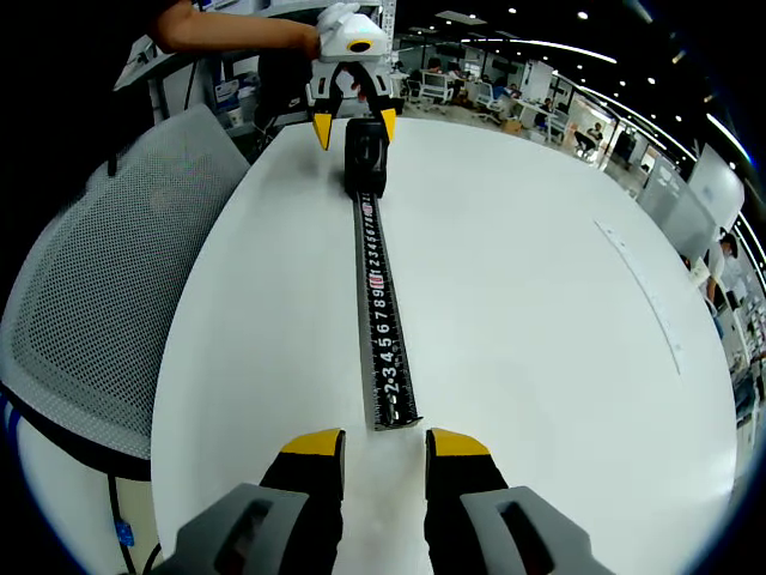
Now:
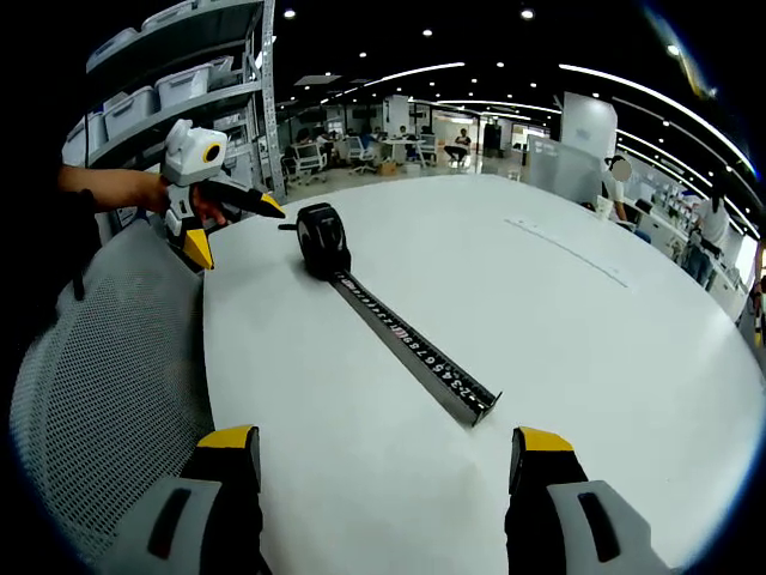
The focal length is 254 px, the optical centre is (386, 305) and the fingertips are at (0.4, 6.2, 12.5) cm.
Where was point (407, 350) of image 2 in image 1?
[367, 305]
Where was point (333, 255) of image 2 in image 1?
[366, 175]
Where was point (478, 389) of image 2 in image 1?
[407, 394]
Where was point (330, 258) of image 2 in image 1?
[363, 177]
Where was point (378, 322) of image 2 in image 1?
[363, 261]
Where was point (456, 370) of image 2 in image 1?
[401, 356]
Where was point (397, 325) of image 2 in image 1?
[381, 272]
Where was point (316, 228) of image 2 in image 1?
[354, 141]
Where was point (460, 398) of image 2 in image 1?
[378, 393]
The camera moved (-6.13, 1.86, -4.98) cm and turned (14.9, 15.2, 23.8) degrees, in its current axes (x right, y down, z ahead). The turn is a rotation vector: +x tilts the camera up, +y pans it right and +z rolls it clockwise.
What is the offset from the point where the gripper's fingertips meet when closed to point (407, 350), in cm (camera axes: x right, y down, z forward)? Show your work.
In image 1: (367, 305)
Lens distortion: small
Without the rotation = (367, 305) rotated by (-14.9, -15.2, -23.8) degrees = (312, 396)
Disparity in x = 312 - 407 = -95 px
Pixels from centre = 312 - 386 = -74 px
Depth = (focal length · move right - pixels from centre · move ahead) / disparity = (254 · (-6.13) - (-74) · (-4.98)) / (-95) = (-1557.02 - 368.52) / (-95) = -1925.54 / (-95) = 20.3 cm
Right of the camera = (x - centre x) · depth / focal length = (407 - 386) · 20.3 / 254 = 1.7 cm
Down from the camera = (y - centre y) · depth / focal length = (350 - 305) · 20.3 / 254 = 3.6 cm
Offset = (right, down, depth) - fingertips = (1.7, 3.6, 20.3) - (0.4, 6.2, 12.5) = (1.3, -2.6, 7.8) cm
Is that point where the fingertips would close? no
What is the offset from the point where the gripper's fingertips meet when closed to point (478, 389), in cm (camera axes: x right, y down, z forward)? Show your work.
In image 1: (407, 394)
Lens distortion: too large to triangulate
Depth by eye ≈ 16.7 cm
Right of the camera ≈ 6.6 cm
Down from the camera ≈ 6.0 cm
Offset = (right, down, depth) - fingertips = (6.6, 6.0, 16.7) - (0.4, 6.2, 12.5) = (6.2, -0.2, 4.2) cm
Is that point where the fingertips would close? no
